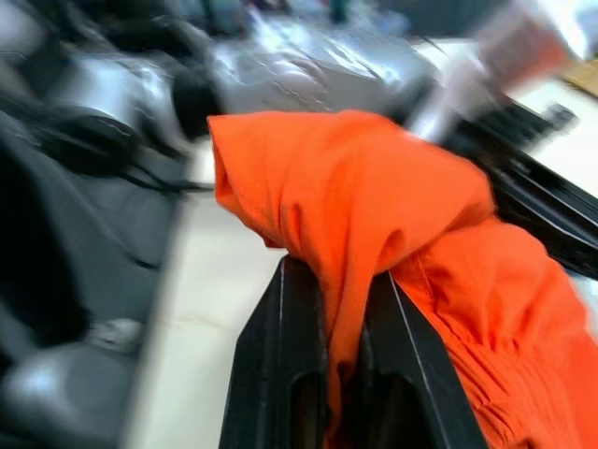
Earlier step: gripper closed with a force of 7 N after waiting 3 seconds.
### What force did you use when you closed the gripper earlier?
I closed the gripper with a force of 7 N.

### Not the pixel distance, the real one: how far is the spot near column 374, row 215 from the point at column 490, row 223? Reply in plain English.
The distance of the spot near column 374, row 215 from the point at column 490, row 223 is about 5.3 centimeters.

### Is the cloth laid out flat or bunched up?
The cloth is bunched up and creased.

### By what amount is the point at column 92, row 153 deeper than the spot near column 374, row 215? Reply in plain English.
The distance from the camera to the point at column 92, row 153 minus the distance to the spot near column 374, row 215 comes out to 18.7 centimeters.

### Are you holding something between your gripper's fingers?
Yes, a piece of orange cloth is pinched between my gripper's fingers.

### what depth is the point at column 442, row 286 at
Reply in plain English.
Along the camera's viewing axis, the point at column 442, row 286 is 8.9 centimeters out.

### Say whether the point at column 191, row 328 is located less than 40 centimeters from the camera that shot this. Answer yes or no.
Yes.

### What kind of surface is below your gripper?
A pale, cream-white tabletop.

